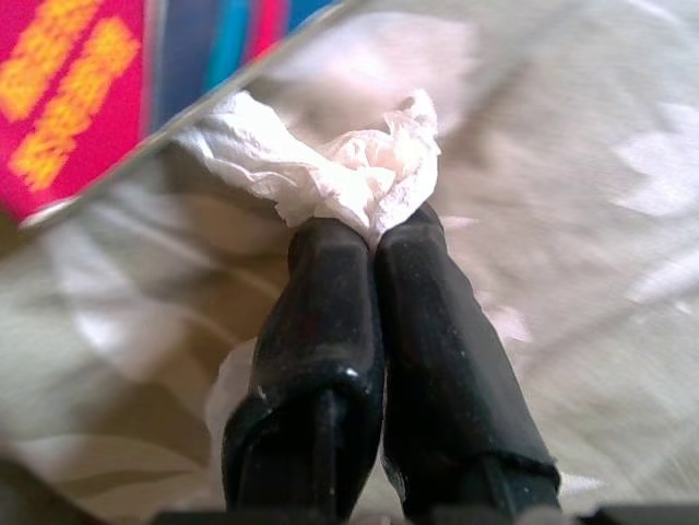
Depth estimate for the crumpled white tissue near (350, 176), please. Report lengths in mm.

I'd say 88 millimeters.

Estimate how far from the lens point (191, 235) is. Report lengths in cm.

Close to 9.9 centimeters.

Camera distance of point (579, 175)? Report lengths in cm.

The camera is 9.7 centimeters from point (579, 175).

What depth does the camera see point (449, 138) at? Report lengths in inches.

It's roughly 3.8 inches from the lens.

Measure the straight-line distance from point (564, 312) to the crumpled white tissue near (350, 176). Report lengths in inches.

Around 2.4 inches, point to point.

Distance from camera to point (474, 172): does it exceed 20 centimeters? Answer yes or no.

no

